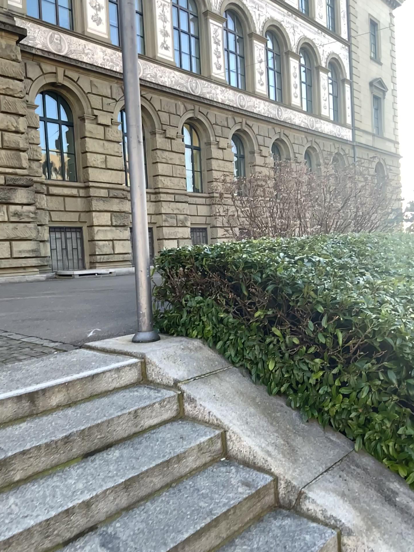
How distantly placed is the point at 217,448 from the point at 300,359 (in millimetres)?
761

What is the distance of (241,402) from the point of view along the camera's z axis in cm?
275

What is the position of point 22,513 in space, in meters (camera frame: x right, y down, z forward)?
(-0.71, 0.91, 1.77)

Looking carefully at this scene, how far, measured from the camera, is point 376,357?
2.55 meters

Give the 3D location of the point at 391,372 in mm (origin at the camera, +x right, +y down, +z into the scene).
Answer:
(994, 520, 2494)

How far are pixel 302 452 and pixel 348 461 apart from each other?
0.26 meters

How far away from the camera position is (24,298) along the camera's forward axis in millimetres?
4925

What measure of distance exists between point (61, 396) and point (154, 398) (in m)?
0.51

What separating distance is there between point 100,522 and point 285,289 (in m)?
1.68

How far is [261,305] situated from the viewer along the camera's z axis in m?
3.09

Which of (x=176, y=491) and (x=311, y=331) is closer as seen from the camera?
(x=176, y=491)

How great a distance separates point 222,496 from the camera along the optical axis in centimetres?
211

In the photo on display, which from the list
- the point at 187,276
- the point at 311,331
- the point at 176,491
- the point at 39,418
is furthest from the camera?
the point at 187,276

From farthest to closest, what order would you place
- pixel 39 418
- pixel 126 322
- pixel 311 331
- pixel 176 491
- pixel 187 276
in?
pixel 126 322, pixel 187 276, pixel 311 331, pixel 39 418, pixel 176 491

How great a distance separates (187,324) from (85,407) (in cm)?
117

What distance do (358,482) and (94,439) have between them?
136cm

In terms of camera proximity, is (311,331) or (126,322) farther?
(126,322)

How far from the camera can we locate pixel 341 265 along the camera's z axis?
3235 mm

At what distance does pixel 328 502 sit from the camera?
7.18 ft

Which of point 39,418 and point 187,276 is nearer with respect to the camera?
point 39,418

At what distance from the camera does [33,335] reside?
378 cm

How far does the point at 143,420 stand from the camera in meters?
2.52

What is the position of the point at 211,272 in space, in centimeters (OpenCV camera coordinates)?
(3, -3, 347)
